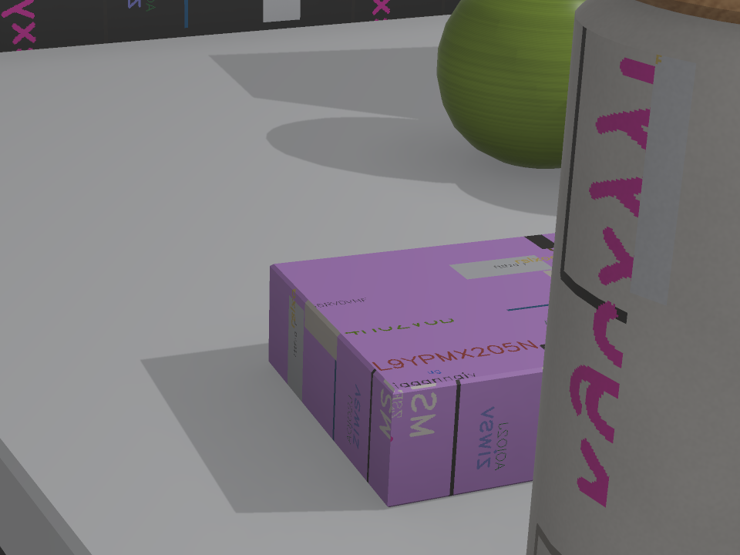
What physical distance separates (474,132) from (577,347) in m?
0.323

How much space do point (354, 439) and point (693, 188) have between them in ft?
0.480

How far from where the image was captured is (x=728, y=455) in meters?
0.203

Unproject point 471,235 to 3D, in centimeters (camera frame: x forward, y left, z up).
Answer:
(47.8, -3.4, 1.4)

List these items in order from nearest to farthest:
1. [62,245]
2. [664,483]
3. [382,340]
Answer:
[664,483] → [382,340] → [62,245]

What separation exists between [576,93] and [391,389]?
0.104 m

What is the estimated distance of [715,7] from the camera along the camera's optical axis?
0.188 metres

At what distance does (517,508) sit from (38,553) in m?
0.106

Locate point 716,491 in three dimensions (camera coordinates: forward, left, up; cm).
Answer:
(20.5, -5.0, -3.1)

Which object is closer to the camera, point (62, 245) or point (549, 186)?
point (62, 245)

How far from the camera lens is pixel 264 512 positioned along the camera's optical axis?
12.06 inches

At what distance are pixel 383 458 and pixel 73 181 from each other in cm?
24.7

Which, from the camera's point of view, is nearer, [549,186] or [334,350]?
[334,350]

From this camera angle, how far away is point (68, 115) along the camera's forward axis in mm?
601

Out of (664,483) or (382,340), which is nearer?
(664,483)

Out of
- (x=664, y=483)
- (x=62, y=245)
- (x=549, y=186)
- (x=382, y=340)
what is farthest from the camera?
(x=549, y=186)

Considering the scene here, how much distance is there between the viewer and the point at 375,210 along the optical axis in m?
0.499

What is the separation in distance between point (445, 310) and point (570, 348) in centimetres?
12.1

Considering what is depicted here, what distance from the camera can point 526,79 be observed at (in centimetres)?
51.0

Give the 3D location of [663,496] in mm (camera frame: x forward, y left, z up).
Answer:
(210, -43, -32)

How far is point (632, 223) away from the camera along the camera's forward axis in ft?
0.665

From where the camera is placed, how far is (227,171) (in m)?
0.535

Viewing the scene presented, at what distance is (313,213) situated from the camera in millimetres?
493
